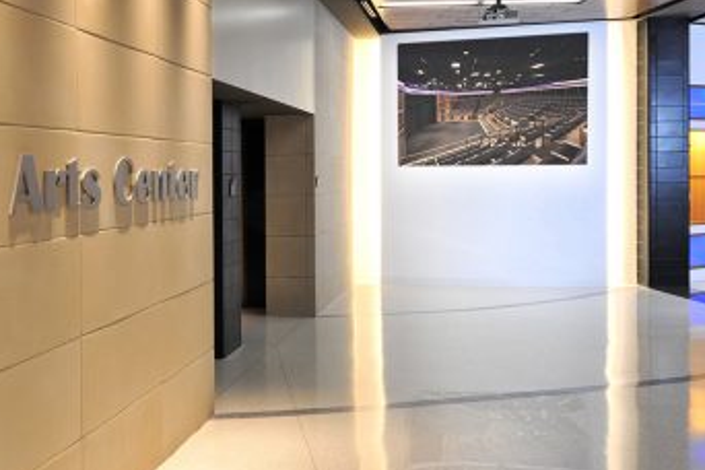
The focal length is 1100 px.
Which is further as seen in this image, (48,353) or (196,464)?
(196,464)

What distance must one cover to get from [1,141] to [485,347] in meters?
8.48

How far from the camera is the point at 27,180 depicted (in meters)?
4.69

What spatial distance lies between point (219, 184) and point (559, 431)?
13.5 feet

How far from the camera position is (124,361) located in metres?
6.17

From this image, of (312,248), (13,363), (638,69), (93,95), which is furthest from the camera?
(638,69)

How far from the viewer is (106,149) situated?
5821mm

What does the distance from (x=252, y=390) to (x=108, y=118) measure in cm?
416

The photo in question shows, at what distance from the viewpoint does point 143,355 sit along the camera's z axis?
6.53 meters

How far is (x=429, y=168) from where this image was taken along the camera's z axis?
63.3 feet

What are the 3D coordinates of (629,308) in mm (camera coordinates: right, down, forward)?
(3761, 990, 15900)

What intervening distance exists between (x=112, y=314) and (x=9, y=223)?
149 centimetres

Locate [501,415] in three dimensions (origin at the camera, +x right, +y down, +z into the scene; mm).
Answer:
(1122, 1379, 8765)

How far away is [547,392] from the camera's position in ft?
32.0

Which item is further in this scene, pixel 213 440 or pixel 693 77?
pixel 693 77

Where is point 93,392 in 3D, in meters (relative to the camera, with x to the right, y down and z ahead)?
(-1.35, 0.82, 5.65)

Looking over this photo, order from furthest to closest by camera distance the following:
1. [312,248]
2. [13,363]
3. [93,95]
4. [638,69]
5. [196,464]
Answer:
1. [638,69]
2. [312,248]
3. [196,464]
4. [93,95]
5. [13,363]

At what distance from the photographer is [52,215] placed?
5033 mm

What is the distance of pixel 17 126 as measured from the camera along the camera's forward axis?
4.61m

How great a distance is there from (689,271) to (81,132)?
50.0ft

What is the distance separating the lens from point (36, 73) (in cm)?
479

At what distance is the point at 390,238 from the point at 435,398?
10.2 metres

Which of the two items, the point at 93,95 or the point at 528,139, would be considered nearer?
the point at 93,95
